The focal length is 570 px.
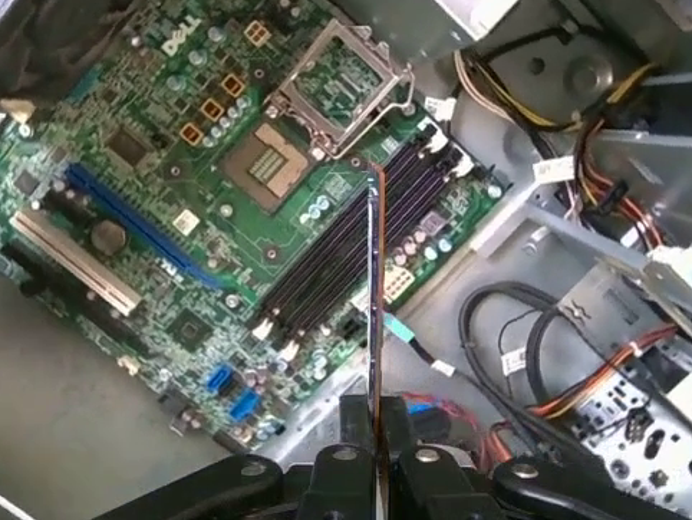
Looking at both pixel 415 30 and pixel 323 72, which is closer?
pixel 415 30

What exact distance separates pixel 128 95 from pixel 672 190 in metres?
0.294

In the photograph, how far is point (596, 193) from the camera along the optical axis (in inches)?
12.80

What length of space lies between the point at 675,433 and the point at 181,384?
0.970 feet

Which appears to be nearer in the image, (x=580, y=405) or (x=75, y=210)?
(x=75, y=210)

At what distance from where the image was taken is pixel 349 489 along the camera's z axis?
100 mm

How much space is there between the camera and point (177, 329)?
0.355m

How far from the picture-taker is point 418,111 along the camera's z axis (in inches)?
12.95

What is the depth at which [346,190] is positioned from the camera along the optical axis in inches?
13.35

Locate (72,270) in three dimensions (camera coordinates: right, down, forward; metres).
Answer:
(-0.160, 0.006, 0.328)

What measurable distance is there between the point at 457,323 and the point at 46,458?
24.8 cm

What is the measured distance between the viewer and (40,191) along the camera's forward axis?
0.331 metres

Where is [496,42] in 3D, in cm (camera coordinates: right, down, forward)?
(8.8, -12.8, 33.0)

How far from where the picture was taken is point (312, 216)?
0.335 m

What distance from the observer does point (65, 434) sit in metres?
0.291

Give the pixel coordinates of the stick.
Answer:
(378, 303)

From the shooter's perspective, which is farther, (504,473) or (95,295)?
(95,295)

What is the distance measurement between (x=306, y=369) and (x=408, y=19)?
0.224 metres
